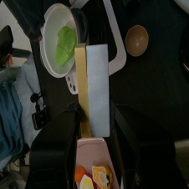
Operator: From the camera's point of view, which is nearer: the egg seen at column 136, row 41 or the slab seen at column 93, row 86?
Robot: The slab
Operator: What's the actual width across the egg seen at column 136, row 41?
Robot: Roughly 44 mm
